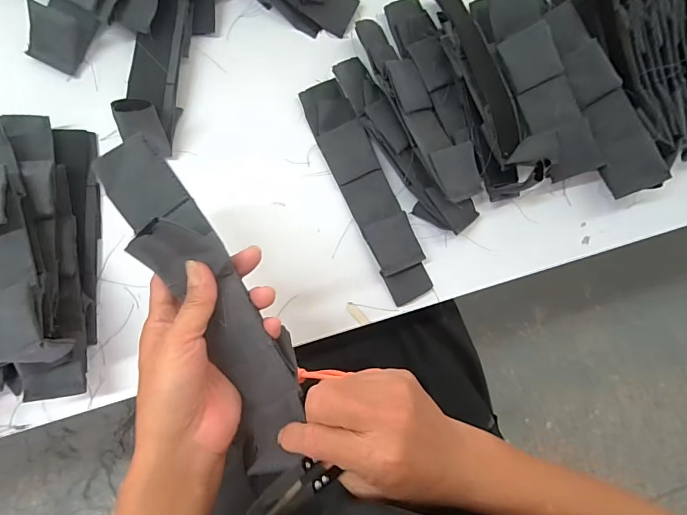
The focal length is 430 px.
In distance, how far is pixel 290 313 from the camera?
405 millimetres

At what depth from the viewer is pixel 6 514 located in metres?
1.030

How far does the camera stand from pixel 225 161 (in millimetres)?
412

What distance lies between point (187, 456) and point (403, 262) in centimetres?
26.0

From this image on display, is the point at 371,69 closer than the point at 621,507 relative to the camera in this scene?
No

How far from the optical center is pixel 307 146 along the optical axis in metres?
0.425

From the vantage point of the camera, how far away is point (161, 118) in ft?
1.239

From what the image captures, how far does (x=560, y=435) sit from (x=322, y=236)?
3.924 ft

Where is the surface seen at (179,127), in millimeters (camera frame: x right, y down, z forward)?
(-161, -127, 404)

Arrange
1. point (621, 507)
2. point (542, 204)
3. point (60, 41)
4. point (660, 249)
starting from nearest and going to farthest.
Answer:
point (621, 507) → point (60, 41) → point (542, 204) → point (660, 249)

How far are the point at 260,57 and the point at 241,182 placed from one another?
5.24 inches

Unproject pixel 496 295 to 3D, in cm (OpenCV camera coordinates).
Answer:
(43.3, 10.8, 127.6)

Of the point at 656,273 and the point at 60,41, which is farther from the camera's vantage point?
the point at 656,273

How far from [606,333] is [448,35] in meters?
1.200

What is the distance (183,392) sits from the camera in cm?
22.5

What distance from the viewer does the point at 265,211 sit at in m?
0.411

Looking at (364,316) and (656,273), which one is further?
(656,273)

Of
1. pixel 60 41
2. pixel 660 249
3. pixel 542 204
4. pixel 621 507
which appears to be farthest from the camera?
pixel 660 249

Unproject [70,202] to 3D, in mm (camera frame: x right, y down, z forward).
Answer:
(-244, -50, 360)

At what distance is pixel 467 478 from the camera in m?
0.252

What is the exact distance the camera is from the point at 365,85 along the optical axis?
42.1 cm

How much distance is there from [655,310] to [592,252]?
105.8cm

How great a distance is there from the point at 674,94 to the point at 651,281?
1047 millimetres
